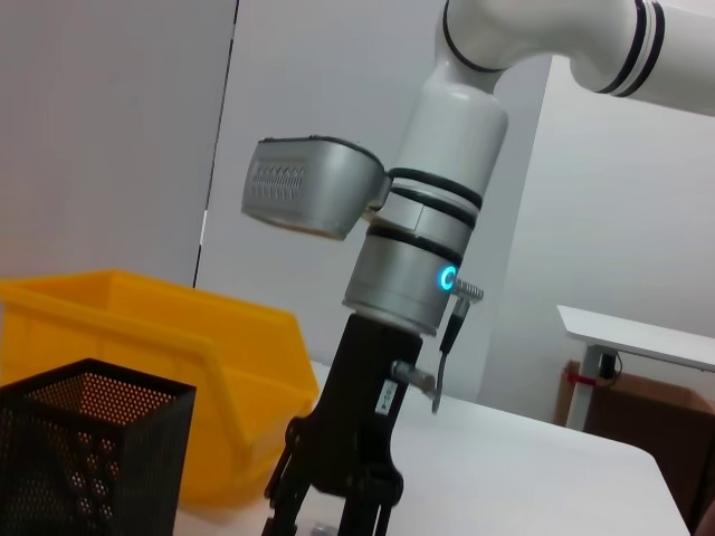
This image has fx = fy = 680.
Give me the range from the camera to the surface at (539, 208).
~99.9 in
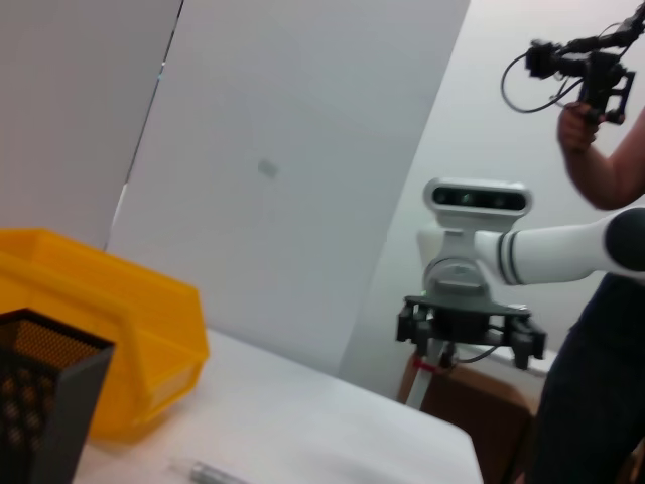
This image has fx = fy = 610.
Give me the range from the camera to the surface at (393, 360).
~107.6 in
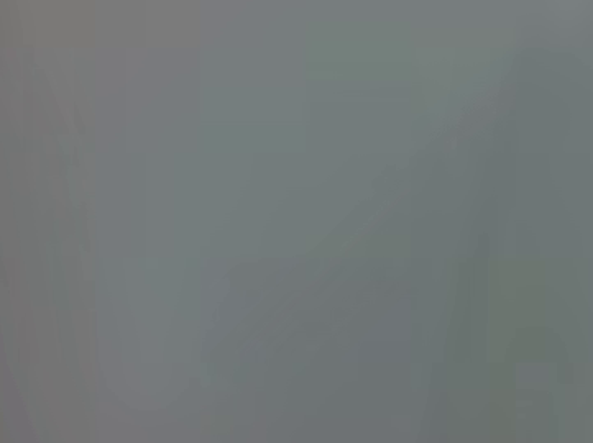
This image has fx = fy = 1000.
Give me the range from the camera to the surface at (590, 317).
~27.3 in
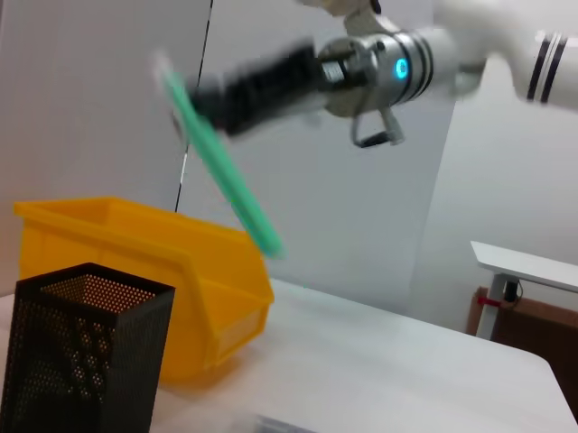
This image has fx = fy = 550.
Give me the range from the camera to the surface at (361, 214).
~33.1 in
